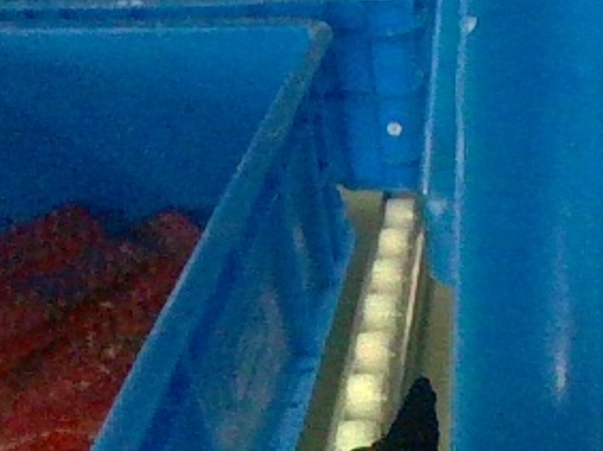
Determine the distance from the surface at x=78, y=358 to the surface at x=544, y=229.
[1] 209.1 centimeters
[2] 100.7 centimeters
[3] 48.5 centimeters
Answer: [3] 48.5 centimeters
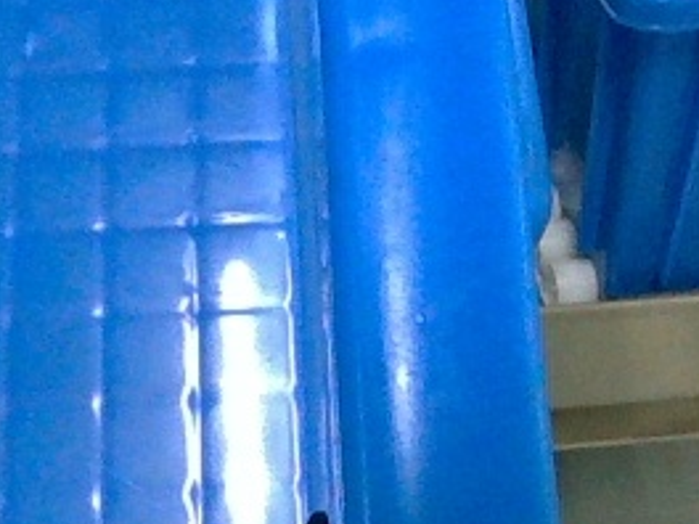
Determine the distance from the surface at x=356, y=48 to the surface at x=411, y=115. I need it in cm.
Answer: 0.8 centimeters.
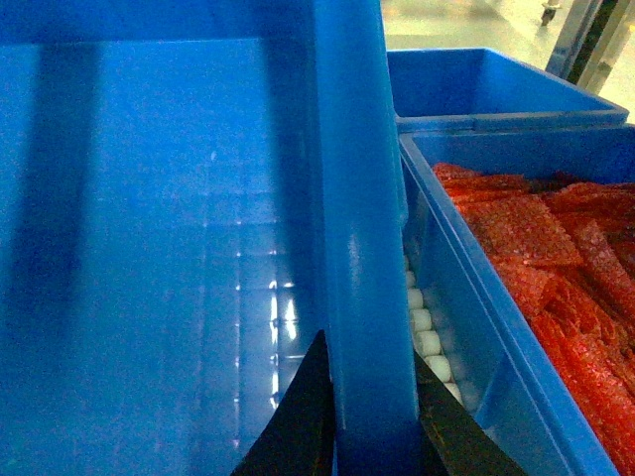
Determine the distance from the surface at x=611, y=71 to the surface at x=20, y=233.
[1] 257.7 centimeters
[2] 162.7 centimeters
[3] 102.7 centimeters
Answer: [3] 102.7 centimeters
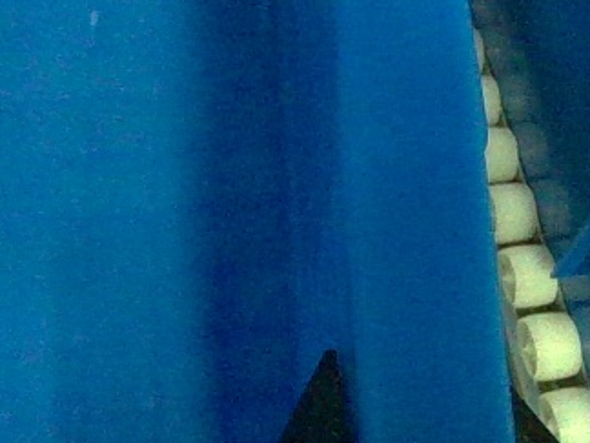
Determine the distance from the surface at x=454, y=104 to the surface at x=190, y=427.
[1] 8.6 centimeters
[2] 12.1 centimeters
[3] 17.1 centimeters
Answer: [3] 17.1 centimeters
